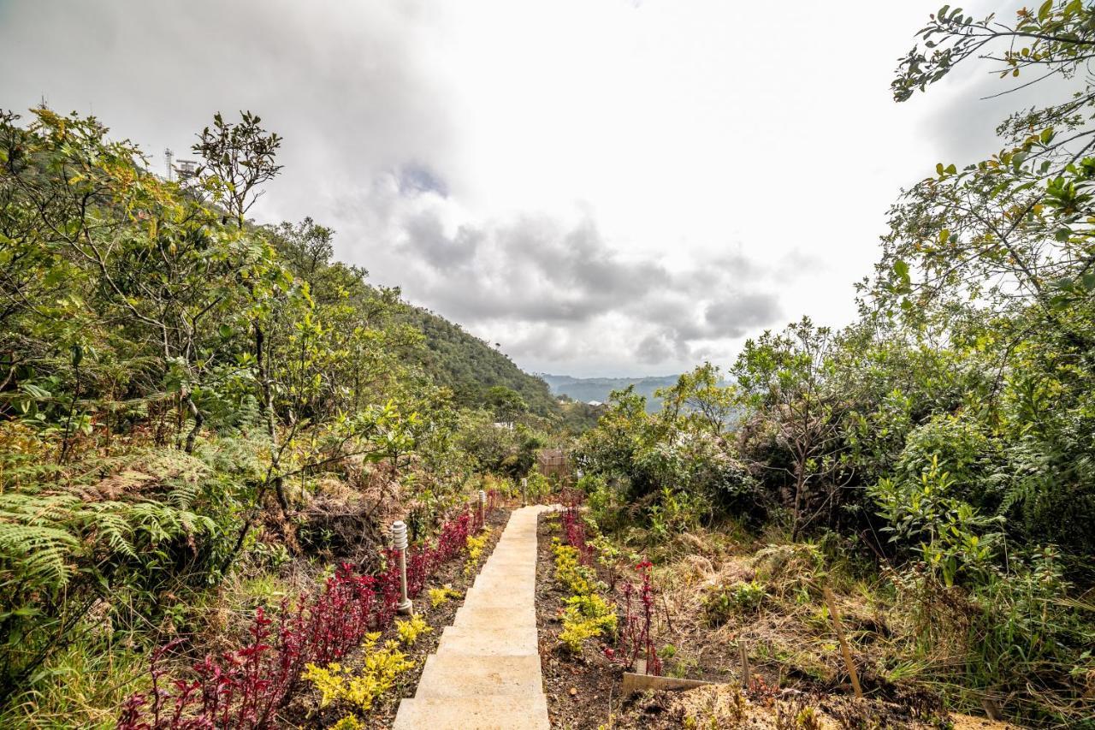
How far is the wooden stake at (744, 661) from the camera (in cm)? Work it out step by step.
Endpoints: (741, 640), (747, 688)
Actual size: about 33.2 cm
Apparent size = sqrt((747 - 741)^2 + (688 - 640)^2) = 48 px
Focal length: about 390 px
Distance from the camera = focal length * actual size / apparent size = 390 * 33.2 / 48 = 269.8 cm
